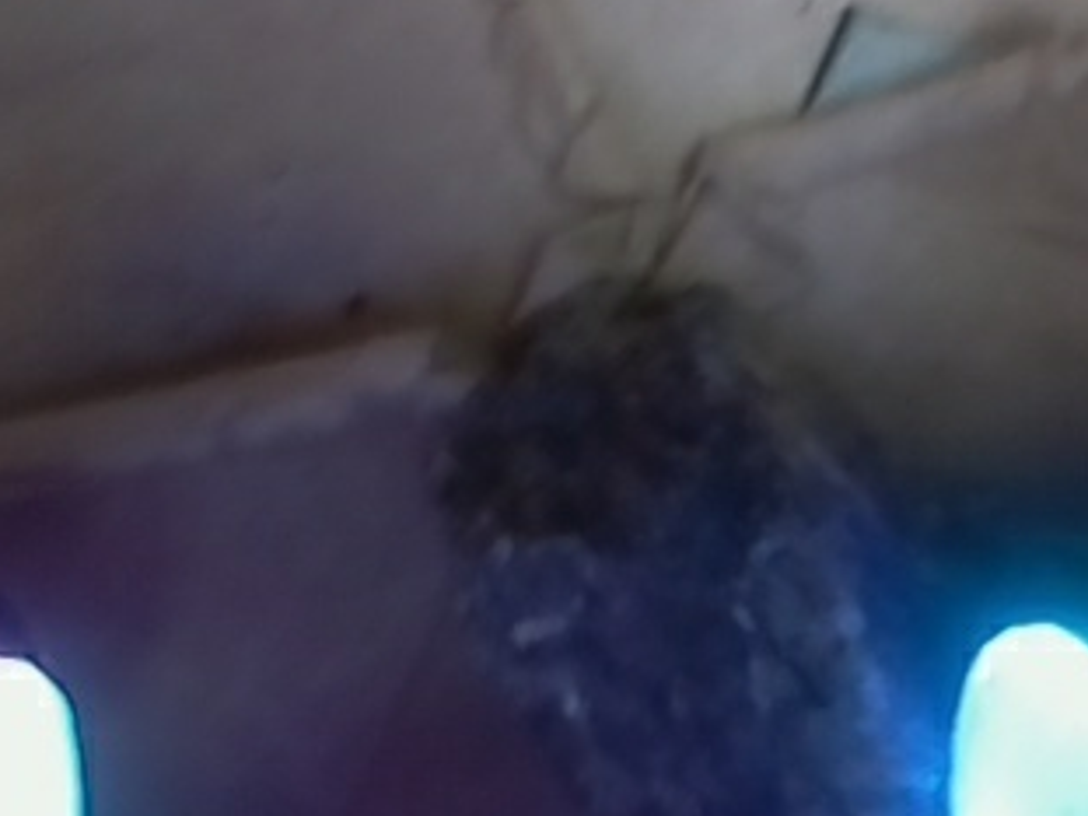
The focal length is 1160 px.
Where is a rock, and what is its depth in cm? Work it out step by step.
Pixel: (687, 565)
Edge pixels: (517, 705), (844, 476)
Apparent size = sqrt((844 - 517)**2 + (705 - 476)**2) = 399 px
Real size ~ 2.6 cm
Distance from the camera = focal length * real size / apparent size = 1160 * 2.6 / 399 = 7.6 cm
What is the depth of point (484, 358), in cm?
8.8
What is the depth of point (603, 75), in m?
0.085
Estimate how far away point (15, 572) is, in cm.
9.3
